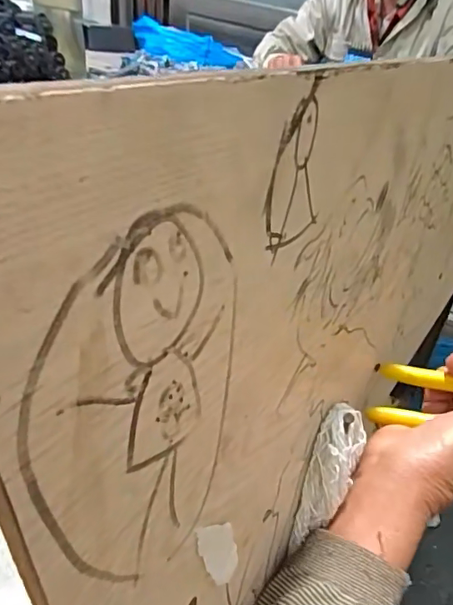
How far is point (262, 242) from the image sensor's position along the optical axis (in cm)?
14.1

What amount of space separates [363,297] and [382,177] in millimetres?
61

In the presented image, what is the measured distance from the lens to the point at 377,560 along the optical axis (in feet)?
0.753

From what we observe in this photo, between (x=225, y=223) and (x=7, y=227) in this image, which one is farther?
(x=225, y=223)

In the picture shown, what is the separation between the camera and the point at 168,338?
11.3 centimetres

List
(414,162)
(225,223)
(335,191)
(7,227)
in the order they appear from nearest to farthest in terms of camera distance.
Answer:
(7,227)
(225,223)
(335,191)
(414,162)

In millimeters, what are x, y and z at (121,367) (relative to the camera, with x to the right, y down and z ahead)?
(-20, 13, 101)

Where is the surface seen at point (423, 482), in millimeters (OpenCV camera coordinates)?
(107, 97, 250)

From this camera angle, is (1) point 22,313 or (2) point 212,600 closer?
(1) point 22,313

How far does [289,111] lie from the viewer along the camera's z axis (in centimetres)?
13.5

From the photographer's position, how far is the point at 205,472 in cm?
14.8

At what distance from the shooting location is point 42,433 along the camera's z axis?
0.283 feet

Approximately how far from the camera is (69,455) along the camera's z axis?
0.093m

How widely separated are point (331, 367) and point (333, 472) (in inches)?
2.25

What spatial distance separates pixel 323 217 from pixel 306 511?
0.166m

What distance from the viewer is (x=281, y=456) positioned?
0.212 metres

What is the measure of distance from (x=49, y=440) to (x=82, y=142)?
0.048 metres

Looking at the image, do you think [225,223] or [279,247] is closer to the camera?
[225,223]

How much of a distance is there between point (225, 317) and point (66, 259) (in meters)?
0.056

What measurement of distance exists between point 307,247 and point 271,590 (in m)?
0.189

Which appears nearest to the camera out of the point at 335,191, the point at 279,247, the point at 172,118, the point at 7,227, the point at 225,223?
the point at 7,227

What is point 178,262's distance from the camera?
10.9 cm

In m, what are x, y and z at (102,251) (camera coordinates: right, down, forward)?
(-0.020, -0.008, 0.090)
